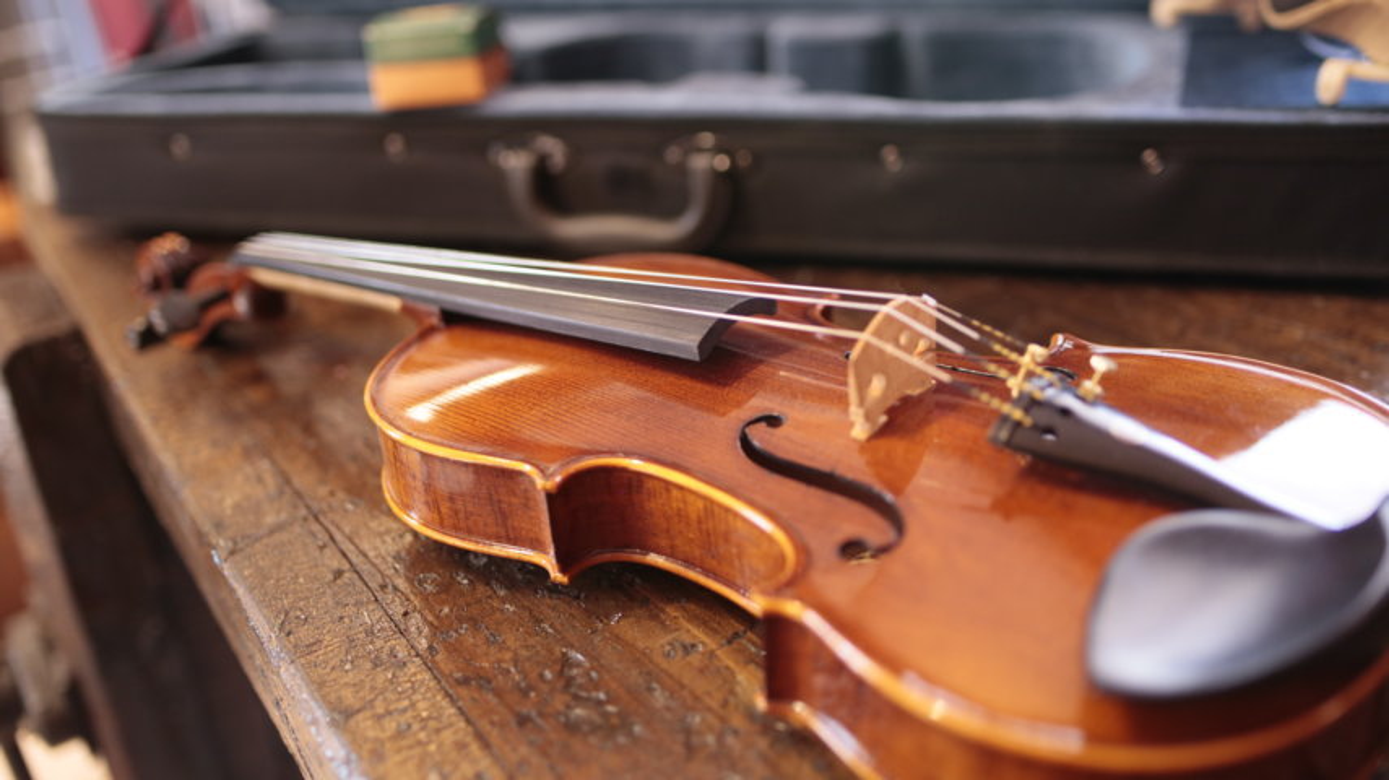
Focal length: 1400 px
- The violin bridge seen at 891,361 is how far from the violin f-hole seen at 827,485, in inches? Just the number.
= 1.6
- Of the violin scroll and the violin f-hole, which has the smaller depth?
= violin f-hole
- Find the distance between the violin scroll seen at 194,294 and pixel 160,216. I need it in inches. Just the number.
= 6.4
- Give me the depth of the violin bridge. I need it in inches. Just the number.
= 15.2
